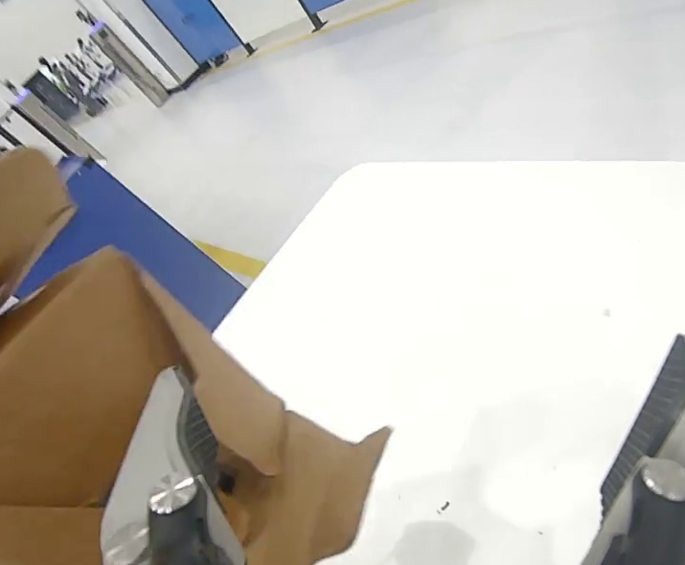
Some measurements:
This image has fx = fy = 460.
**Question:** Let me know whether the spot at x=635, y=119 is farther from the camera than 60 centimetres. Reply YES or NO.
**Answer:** YES.

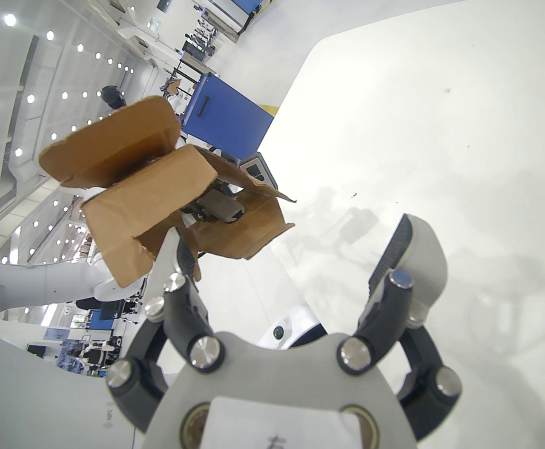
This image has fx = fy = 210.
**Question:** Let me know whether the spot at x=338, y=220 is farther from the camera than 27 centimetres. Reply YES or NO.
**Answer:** YES.

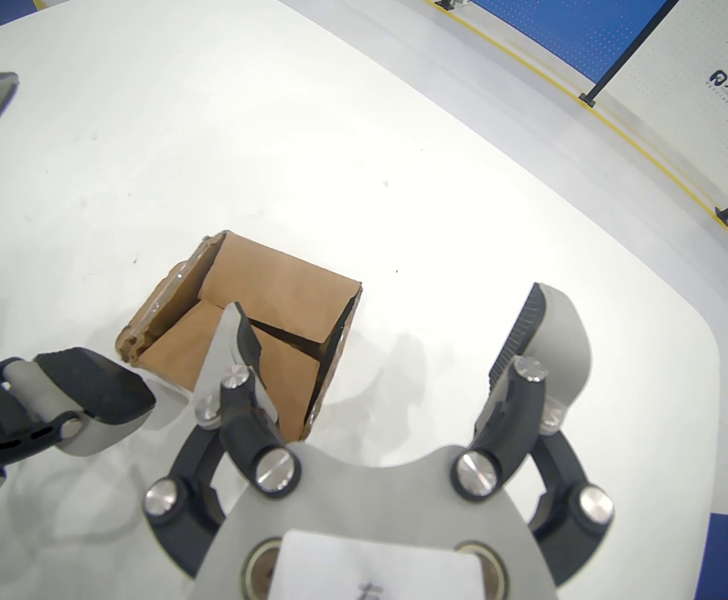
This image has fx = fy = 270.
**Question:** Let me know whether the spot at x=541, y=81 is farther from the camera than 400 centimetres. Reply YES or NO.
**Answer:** NO.

